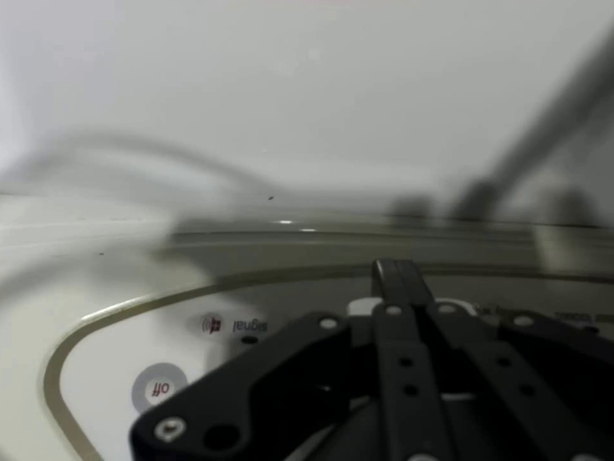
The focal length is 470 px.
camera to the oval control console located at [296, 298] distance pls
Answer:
Around 181 millimetres
